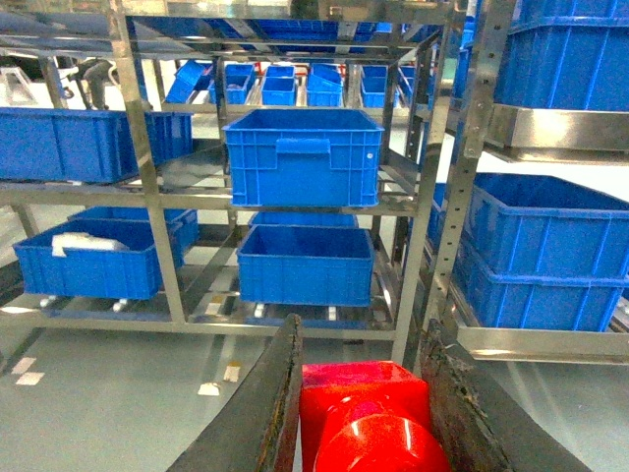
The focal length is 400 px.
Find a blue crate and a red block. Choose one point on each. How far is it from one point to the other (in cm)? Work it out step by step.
Blue crate: pixel (291, 265), depth: about 119.1 cm
Red block: pixel (364, 410), depth: about 7.9 cm
Offset across the image: about 9.7 cm
Depth offset = 119.1 - 7.9 = 111.2 cm
Distance = sqrt(offset across the image^2 + depth offset^2) = sqrt(9.7^2 + 111.2^2) = 111.6 cm
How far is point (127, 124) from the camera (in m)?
1.030
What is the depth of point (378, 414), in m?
0.077
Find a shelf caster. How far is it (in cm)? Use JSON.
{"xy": [119, 305], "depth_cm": 124.4}
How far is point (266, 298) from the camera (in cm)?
125.2
